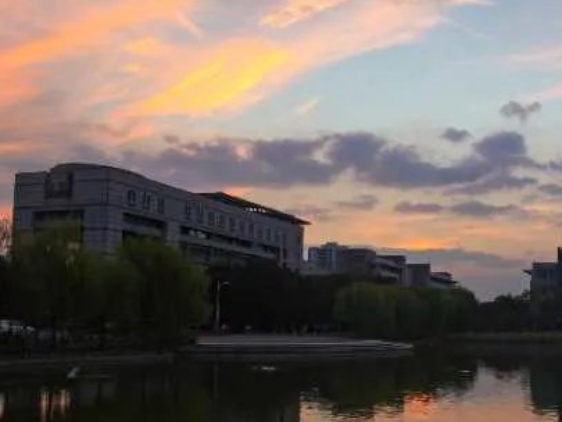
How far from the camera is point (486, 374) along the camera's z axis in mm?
44253

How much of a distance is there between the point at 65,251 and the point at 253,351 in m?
12.7

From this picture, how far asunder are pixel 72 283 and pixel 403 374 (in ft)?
50.9

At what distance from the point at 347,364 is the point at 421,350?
2730 cm

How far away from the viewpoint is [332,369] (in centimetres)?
4385

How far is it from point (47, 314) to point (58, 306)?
622mm

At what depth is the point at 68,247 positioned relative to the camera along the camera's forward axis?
45.4 metres

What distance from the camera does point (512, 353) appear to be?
3013 inches

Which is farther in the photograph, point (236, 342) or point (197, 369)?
point (236, 342)

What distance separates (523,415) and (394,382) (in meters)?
13.0

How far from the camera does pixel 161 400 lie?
27.2 meters

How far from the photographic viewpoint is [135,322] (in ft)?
163

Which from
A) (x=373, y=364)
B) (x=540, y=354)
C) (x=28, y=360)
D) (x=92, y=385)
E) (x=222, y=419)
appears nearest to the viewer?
(x=222, y=419)

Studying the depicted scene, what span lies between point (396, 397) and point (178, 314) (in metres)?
22.8

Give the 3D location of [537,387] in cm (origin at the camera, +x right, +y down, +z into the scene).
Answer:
(963, 665, 3501)

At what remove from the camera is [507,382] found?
38078 millimetres

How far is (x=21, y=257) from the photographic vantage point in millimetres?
42152

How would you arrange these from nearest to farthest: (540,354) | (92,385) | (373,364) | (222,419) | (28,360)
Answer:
1. (222,419)
2. (92,385)
3. (28,360)
4. (373,364)
5. (540,354)

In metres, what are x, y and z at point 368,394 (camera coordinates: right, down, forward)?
(2.77, 5.83, 29.98)

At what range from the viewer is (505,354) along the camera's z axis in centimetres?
7345

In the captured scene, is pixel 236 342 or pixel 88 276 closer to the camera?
pixel 88 276

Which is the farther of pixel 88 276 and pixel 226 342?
pixel 226 342

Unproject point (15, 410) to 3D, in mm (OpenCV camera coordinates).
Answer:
(-6343, 4801, 23435)
